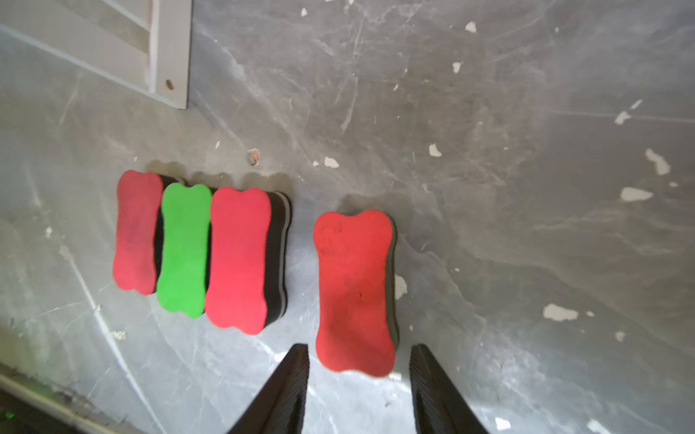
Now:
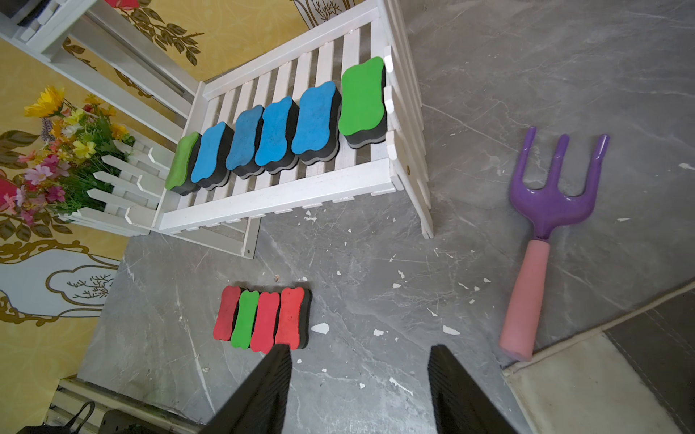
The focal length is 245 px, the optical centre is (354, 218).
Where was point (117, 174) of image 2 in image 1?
out of view
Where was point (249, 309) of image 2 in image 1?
[192, 228]
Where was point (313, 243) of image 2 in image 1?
[351, 68]
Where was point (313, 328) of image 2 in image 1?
hidden
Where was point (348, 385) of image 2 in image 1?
hidden
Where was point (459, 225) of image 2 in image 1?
out of view
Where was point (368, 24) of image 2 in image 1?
out of view
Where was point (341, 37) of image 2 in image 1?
out of view
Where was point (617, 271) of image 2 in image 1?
out of view
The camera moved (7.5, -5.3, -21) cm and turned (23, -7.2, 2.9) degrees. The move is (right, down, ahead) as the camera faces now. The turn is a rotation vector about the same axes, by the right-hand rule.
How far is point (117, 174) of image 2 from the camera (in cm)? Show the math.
Match in image 1: out of view, so can't triangulate
Depth ≈ 52.5 cm
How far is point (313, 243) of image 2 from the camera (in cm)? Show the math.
Match in image 1: (351, 68)
Lens distortion: small, but non-square pixels can throw off triangulation
Depth ≈ 36.0 cm
